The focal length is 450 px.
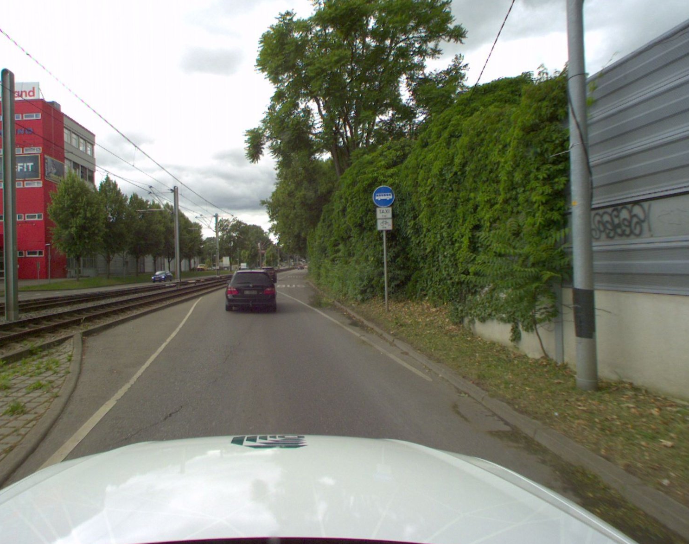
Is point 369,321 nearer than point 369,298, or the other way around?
point 369,321

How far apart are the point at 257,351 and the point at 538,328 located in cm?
449

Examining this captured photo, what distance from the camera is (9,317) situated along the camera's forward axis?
1203cm

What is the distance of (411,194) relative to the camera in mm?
11575

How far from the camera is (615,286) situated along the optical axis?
5.68 meters

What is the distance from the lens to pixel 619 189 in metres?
5.59

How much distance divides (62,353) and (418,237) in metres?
9.08

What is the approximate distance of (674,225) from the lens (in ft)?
16.4

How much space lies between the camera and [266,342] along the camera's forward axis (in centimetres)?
911

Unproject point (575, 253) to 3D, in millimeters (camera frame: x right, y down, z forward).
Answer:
(2462, -204, 5526)

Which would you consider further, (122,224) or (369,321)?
(122,224)

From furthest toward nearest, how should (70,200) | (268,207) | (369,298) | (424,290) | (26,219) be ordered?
(26,219), (70,200), (268,207), (369,298), (424,290)

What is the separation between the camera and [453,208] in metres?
8.81

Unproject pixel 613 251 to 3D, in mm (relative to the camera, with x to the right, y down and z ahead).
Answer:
(2927, -234, 5715)

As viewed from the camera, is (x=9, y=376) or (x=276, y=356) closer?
(x=9, y=376)

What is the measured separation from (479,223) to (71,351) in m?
7.53

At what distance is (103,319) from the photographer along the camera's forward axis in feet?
39.6

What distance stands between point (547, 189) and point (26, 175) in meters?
60.9

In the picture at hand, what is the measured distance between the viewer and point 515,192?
7.05 meters

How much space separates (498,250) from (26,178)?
60122 mm

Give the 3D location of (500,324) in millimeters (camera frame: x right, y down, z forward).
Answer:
(2525, 872, 8246)

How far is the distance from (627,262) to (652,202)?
67 cm

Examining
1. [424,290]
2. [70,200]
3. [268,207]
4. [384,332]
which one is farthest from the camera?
[70,200]
